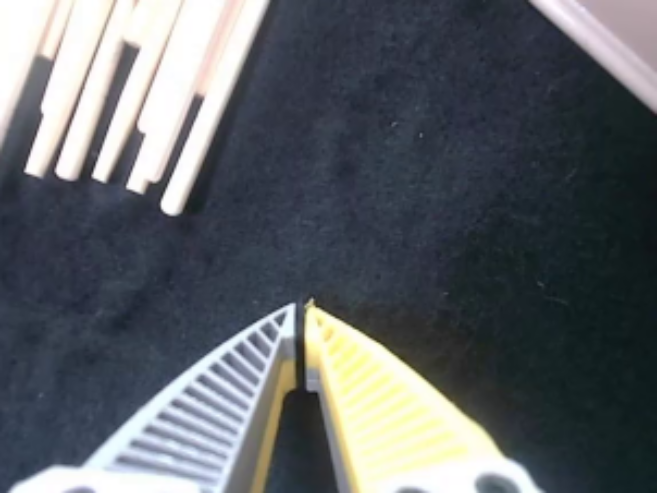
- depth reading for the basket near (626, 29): 5.5 in
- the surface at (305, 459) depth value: 6.0 in
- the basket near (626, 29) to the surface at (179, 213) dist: 5.4 in
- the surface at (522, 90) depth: 5.7 in
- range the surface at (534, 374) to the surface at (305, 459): 2.7 in
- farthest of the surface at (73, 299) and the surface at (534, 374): the surface at (73, 299)
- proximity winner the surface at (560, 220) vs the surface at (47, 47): the surface at (560, 220)
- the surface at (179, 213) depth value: 6.3 in
